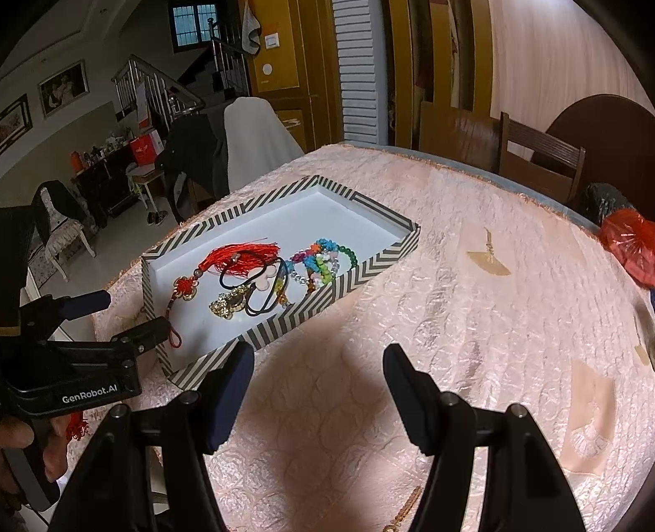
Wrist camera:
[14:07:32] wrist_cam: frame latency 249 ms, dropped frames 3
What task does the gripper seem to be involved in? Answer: Sorting or picking up jewelry
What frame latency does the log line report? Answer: 249 ms
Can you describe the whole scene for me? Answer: A black gripper reaches over a table with a pale pink, textured cover. On the table is a white tray with a striped rim, holding a red tasseled piece, dark cord and colorful beads. Behind it are chairs, a wooden door, a staircase and framed pictures on the wall.
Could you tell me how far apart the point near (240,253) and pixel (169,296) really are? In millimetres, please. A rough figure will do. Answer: 117 millimeters
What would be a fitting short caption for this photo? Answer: Jewelry in a striped tray
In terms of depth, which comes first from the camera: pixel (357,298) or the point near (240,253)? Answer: pixel (357,298)
